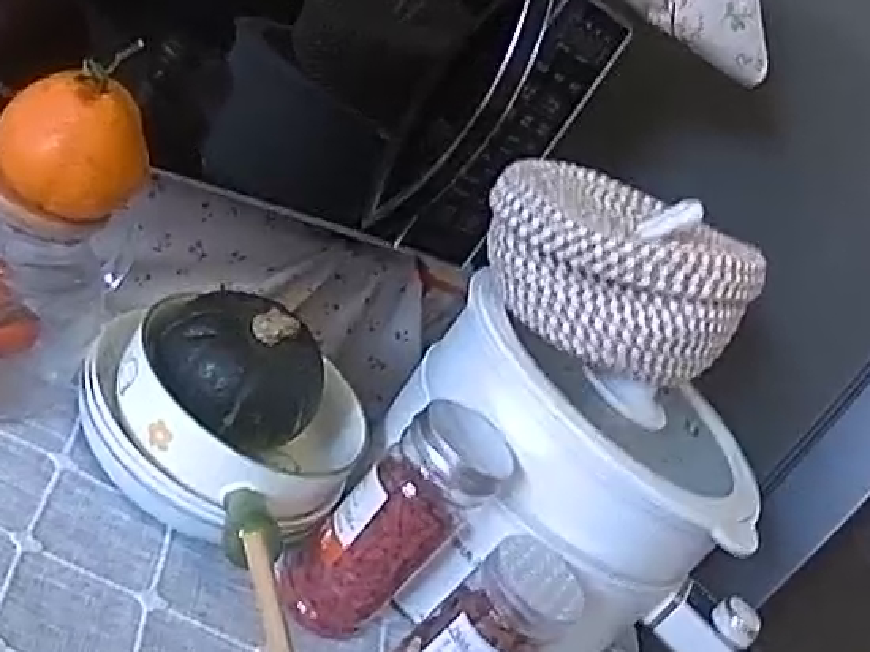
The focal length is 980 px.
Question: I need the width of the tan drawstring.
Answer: I can't answer that: there isn't a tan drawstring in the photo.

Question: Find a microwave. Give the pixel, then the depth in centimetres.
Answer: (258, 65), 58.6 centimeters

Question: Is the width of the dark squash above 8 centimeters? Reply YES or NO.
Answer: YES

